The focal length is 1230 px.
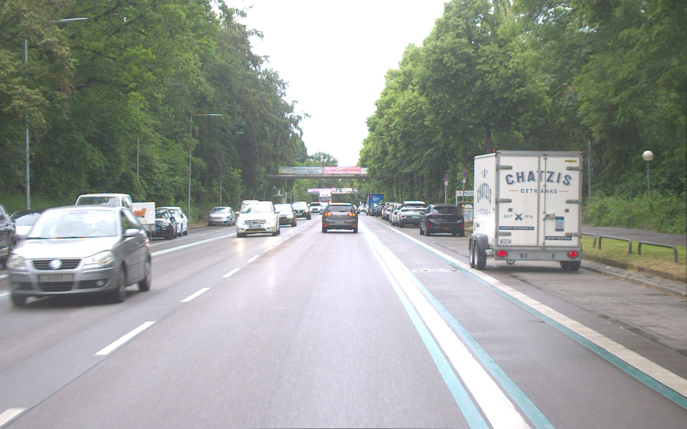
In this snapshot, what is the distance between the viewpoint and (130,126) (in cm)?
6087

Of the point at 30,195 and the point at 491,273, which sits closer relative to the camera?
the point at 491,273

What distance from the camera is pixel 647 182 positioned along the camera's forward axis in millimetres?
62875

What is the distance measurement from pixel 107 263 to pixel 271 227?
36.1m

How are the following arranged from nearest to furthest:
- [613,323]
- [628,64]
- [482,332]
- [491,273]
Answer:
[482,332] → [613,323] → [491,273] → [628,64]

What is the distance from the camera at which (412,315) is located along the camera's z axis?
1584 cm

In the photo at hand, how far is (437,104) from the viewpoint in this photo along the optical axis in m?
70.2

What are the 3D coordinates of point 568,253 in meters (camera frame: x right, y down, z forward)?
(4.72, 0.90, 25.44)

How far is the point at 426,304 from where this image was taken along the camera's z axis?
17722mm

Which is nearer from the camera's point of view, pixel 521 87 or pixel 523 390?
pixel 523 390

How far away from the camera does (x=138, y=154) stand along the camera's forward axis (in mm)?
62692

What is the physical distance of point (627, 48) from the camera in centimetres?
4415

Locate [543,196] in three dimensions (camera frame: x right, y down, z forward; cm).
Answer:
(418, -28, 2540)

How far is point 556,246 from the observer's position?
83.5ft

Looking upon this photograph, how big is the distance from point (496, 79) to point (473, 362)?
44956 mm

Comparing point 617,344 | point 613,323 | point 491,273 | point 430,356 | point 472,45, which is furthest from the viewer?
point 472,45

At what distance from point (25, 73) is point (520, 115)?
80.0ft

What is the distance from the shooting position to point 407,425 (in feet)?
26.6

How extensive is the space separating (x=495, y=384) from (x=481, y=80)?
47.5 metres

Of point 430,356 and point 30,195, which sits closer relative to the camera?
point 430,356

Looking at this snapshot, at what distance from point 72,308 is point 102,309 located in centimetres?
100

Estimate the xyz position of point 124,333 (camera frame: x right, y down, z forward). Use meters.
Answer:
(-2.40, 1.36, 13.57)

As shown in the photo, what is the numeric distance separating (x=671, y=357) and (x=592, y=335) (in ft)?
6.39
